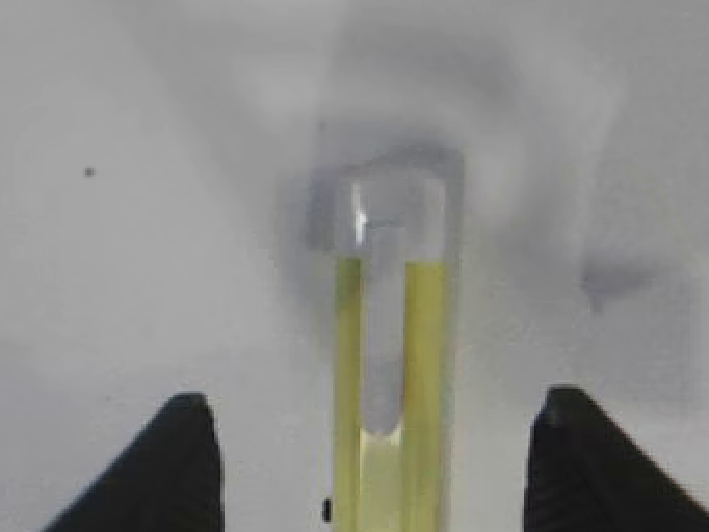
I want to know how far point (354, 366) is from the camera. (Unit: centimetres) No need to be exact.
Answer: 15 cm
Calculate the distance from point (371, 316) to point (701, 28). (Unit: centimetres) No need to be exact.
Answer: 6 cm
From this vantage point, how far off is point (489, 163)? (Unit: centimetres) No need to be exact.
Answer: 14 cm
Work out how far point (281, 84) is from the camera's viewpoint. (Unit: centimetres) No need to be exact.
Answer: 15 cm
Point (188, 281) or point (701, 28), which one's closer?
Answer: point (701, 28)
I'd like the distance from the camera to point (371, 316). (Unit: centimetres) No need to be exact.
Answer: 15 cm
Measure point (354, 366) to point (281, 84), straight line. (Unit: centimetres) No need to be exact.
Answer: 4 cm
